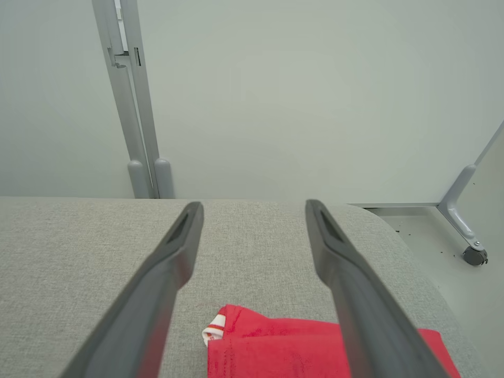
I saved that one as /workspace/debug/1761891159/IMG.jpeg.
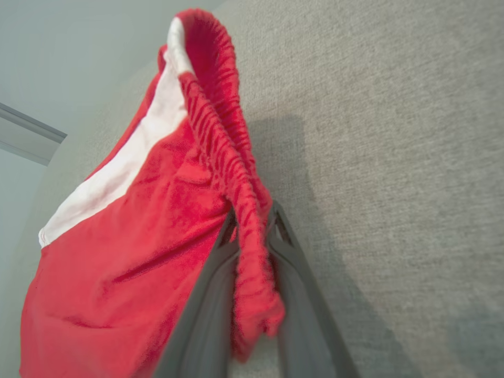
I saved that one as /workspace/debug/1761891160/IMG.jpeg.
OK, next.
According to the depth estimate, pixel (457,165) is 9.3 centimeters from the camera.
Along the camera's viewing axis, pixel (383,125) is 11.3 centimeters out.
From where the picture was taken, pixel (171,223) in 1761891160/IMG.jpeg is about 13.7 centimeters away.
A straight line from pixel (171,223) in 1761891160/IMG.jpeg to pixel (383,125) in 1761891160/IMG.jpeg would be 11.3 centimeters long.
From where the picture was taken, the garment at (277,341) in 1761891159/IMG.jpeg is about 20.3 centimeters away.
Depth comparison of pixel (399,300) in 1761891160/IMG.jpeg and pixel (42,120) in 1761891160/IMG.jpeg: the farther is pixel (42,120) in 1761891160/IMG.jpeg.
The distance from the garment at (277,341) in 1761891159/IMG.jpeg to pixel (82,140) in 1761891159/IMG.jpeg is 56.0 centimeters.
